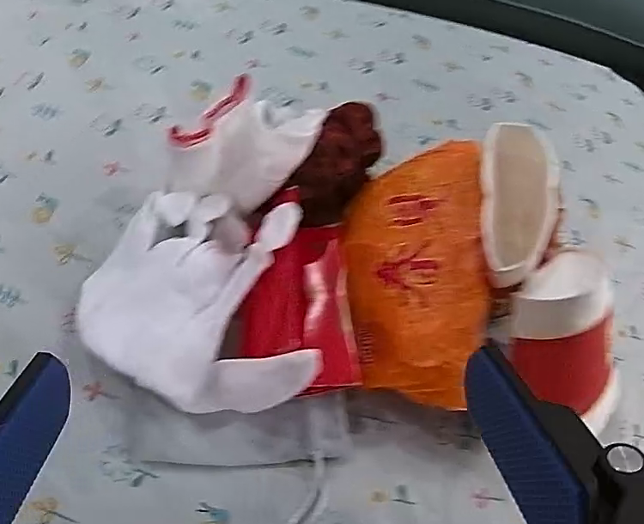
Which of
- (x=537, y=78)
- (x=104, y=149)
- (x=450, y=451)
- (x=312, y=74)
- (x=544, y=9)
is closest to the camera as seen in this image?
(x=450, y=451)

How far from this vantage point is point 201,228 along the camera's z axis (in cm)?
24.3

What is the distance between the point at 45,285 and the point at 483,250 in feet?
0.720

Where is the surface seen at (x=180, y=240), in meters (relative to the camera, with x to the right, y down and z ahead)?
(-0.065, -0.010, 0.240)

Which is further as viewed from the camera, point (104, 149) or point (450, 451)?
point (104, 149)

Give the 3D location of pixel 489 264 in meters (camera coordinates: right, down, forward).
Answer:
(0.073, 0.002, 0.223)

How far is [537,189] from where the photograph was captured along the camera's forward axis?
0.771 ft

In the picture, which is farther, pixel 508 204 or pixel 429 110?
pixel 429 110

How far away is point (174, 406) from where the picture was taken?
0.757 feet

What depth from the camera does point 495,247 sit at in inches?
8.71

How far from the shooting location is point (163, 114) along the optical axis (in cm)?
32.4

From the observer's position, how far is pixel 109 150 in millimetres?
301

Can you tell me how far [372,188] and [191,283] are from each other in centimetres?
11.5

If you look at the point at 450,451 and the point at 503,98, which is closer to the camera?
the point at 450,451

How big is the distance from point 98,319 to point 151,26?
25.7cm

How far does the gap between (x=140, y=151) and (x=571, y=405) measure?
10.94 inches

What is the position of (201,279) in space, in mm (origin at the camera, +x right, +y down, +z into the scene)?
(-53, 8, 231)

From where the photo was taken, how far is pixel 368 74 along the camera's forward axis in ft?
1.251

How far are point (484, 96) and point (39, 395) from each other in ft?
1.267

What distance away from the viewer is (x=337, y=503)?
226mm

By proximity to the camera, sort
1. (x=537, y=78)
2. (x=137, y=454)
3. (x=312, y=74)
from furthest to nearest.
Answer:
(x=537, y=78), (x=312, y=74), (x=137, y=454)

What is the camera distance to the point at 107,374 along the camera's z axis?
0.235 meters
